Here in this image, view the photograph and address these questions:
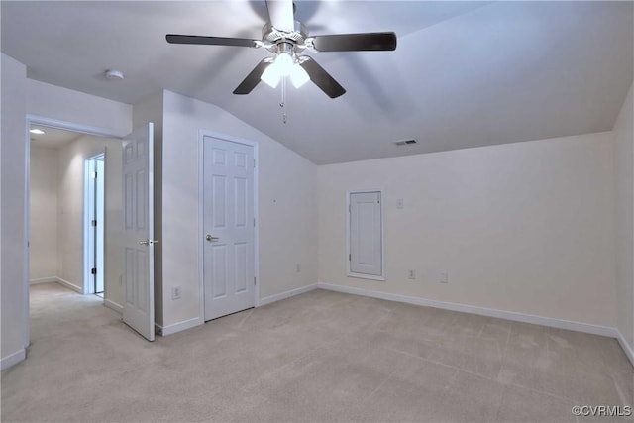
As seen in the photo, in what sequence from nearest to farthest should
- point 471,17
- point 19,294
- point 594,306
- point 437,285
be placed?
1. point 471,17
2. point 19,294
3. point 594,306
4. point 437,285

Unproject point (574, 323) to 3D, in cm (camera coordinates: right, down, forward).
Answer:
(258, 112, 304)

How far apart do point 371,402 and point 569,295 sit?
2528 mm

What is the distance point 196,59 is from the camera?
2525mm

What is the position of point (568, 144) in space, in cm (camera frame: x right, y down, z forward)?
(254, -68, 307)

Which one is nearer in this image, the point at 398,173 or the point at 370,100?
the point at 370,100

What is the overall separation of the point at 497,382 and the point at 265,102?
3229mm

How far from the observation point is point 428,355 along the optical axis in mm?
2523

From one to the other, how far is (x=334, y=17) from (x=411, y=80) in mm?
994

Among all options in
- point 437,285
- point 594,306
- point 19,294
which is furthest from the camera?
point 437,285

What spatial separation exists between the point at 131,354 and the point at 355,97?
3.08 metres

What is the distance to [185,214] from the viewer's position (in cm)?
319

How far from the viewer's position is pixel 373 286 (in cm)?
436

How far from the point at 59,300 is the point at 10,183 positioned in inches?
101

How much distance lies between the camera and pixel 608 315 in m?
2.90

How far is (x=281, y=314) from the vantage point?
3.59 metres

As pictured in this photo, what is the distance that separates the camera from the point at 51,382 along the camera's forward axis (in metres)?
2.11

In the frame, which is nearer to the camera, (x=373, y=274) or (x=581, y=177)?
(x=581, y=177)

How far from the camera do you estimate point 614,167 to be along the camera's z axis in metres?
2.87

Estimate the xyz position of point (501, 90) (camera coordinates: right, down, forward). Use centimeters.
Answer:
(160, -105, 262)

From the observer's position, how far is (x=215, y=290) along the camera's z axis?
3.44 metres

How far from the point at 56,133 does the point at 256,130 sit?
3.03 m
